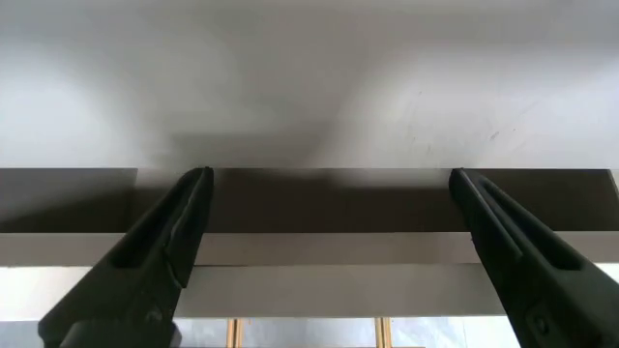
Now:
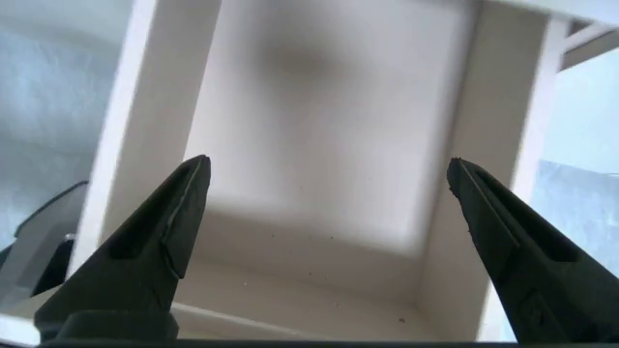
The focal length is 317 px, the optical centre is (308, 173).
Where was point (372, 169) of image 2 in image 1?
out of view
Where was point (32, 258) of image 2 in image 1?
out of view
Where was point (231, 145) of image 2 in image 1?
out of view
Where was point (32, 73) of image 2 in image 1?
out of view
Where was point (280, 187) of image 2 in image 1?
out of view
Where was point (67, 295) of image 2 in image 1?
on the gripper
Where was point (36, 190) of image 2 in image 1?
out of view
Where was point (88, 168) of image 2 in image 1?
out of view
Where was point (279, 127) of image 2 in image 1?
out of view
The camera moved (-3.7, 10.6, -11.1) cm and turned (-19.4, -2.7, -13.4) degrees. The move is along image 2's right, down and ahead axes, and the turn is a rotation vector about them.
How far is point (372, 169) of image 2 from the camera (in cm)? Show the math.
Same point in image 1: out of view, so can't triangulate
Estimated depth ≈ 40.1 cm
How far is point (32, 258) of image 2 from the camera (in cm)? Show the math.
Same point in image 1: out of view, so can't triangulate
Estimated depth ≈ 49.7 cm
